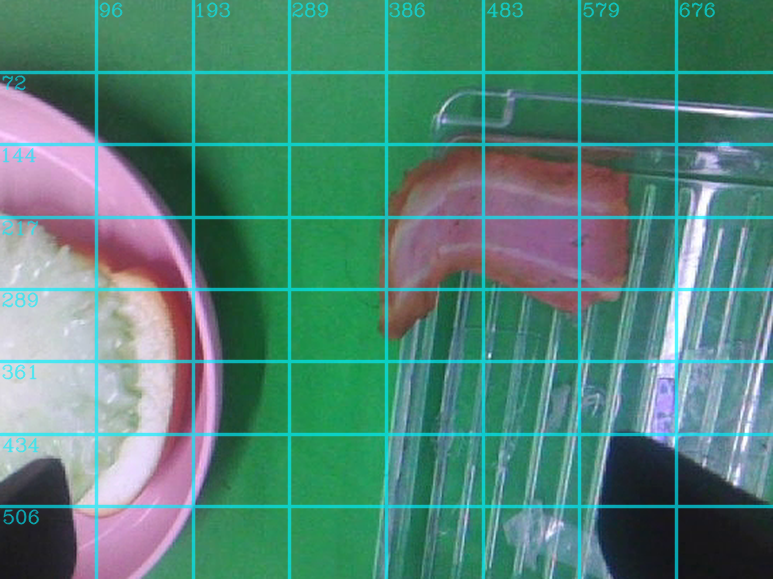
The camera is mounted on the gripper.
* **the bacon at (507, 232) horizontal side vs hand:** Right
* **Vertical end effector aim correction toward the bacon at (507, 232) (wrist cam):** Up
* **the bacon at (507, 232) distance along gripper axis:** 12.8 cm
